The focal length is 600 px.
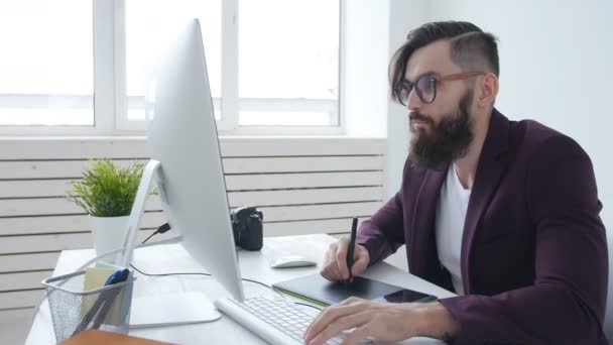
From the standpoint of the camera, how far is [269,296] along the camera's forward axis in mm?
1239

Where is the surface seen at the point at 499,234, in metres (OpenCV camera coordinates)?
(0.42, 0.13, 1.29)

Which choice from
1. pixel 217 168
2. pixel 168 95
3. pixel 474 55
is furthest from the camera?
pixel 474 55

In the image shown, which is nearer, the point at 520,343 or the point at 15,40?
the point at 520,343

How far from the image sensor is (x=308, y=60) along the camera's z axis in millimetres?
3447

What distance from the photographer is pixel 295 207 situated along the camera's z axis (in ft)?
9.93

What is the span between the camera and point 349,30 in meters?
3.50

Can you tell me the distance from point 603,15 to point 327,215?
5.21ft

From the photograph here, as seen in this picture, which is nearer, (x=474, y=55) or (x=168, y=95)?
(x=168, y=95)

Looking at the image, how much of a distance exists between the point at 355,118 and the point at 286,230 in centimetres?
83

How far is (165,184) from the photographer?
1.19m

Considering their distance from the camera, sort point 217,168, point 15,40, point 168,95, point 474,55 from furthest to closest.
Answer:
point 15,40 > point 474,55 > point 168,95 > point 217,168

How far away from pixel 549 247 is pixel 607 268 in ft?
0.39

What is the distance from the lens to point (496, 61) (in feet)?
4.90

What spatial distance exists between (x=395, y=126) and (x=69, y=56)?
1.71 m

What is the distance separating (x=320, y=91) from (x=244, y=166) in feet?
2.75

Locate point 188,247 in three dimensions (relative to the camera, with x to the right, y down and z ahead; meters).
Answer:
(-0.24, 0.15, 1.22)

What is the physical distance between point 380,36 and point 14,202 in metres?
1.97

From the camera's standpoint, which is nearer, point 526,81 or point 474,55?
point 474,55

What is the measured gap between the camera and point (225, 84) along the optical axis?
10.6ft

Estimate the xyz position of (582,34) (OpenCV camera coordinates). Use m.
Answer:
(1.00, -0.50, 2.16)

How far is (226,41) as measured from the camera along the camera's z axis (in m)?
3.21

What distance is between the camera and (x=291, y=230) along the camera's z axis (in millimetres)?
3033
